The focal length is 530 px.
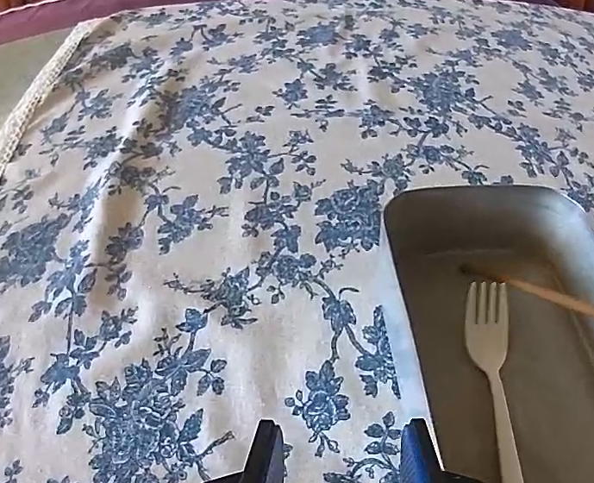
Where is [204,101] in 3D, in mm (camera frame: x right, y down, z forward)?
(-87, -131, 479)

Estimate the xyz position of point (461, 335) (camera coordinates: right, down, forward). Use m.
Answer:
(0.092, 0.052, 0.282)

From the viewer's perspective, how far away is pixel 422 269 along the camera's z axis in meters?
0.315

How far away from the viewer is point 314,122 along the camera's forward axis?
439 mm

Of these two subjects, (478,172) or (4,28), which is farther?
(4,28)

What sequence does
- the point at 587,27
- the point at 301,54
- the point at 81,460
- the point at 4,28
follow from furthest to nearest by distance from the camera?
1. the point at 4,28
2. the point at 587,27
3. the point at 301,54
4. the point at 81,460

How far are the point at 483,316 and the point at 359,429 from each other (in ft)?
0.318

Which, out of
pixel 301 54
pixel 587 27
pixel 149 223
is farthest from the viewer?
pixel 587 27

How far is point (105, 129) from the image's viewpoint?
456mm

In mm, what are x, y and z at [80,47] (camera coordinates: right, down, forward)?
(-275, -249, 603)

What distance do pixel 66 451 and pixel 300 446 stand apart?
4.87 inches

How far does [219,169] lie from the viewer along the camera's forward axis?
15.82 inches

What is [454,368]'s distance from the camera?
0.267m

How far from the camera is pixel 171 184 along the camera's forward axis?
1.290ft

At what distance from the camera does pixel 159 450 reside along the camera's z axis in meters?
0.244

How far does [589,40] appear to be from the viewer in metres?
0.598

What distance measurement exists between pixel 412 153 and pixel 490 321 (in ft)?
0.554

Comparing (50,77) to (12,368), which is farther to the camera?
(50,77)

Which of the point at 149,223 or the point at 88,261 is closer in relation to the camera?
the point at 88,261

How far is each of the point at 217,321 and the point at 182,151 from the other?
17.9 cm

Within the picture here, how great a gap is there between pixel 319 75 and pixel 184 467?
388 millimetres

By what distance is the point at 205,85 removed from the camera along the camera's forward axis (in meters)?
0.500

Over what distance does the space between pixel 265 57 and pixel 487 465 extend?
45.2cm
